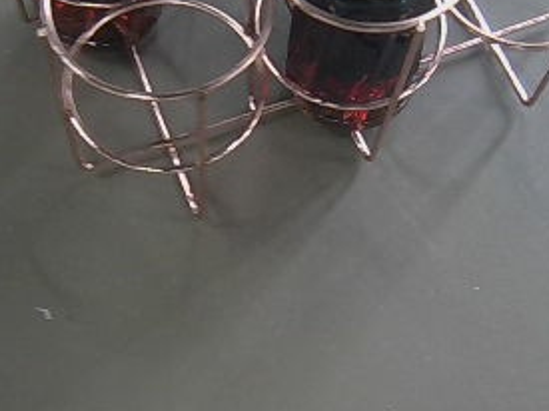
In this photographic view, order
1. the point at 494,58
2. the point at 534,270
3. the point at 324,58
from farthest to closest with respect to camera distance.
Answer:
the point at 494,58, the point at 534,270, the point at 324,58

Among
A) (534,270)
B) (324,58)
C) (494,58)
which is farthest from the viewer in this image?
(494,58)

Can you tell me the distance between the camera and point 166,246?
438 millimetres

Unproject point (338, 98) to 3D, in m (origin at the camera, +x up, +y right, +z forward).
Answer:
(0.049, 0.029, 0.434)

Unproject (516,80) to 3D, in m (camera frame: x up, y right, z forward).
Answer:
(0.064, 0.124, 0.486)

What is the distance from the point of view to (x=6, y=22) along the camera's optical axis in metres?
0.483

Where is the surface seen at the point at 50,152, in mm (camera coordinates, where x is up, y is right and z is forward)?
(25, -108, 455)

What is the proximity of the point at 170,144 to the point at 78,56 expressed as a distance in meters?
0.068

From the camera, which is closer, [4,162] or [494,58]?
[4,162]

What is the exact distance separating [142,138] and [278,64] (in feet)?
0.262

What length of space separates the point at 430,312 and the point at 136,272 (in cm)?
13.9

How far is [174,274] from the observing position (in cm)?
43.2

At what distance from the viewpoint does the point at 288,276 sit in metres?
0.436

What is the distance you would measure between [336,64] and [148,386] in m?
0.165

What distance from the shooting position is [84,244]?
1.431 ft

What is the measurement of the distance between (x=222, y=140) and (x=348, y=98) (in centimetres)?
6.9

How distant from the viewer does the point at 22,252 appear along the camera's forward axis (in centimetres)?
43.2

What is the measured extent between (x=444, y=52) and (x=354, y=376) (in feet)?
0.587

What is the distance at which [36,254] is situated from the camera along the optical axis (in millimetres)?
432

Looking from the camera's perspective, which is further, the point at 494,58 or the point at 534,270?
the point at 494,58

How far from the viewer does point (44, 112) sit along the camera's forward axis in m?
0.463

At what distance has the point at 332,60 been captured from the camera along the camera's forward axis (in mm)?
413

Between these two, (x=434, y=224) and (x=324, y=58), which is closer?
(x=324, y=58)
